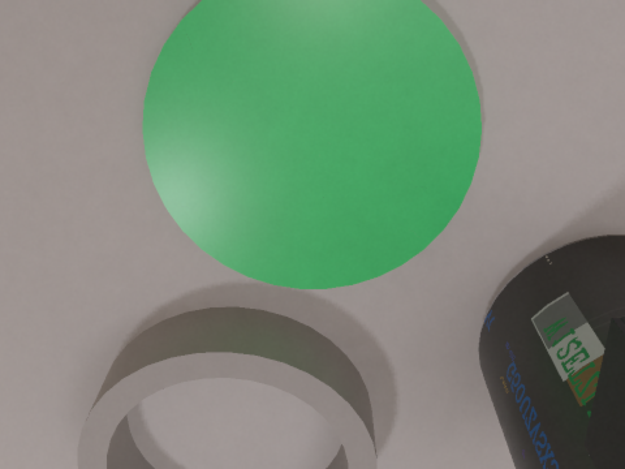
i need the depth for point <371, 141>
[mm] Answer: Somewhere near 181 mm.
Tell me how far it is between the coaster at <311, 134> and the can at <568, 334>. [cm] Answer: Estimated: 8.4 cm.
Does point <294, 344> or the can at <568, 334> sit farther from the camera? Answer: Point <294, 344>, I'd say.
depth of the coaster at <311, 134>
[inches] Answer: Somewhere near 7.1 in.
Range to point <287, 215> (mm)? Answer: Its depth is about 191 mm.
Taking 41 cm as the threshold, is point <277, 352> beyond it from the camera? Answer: no
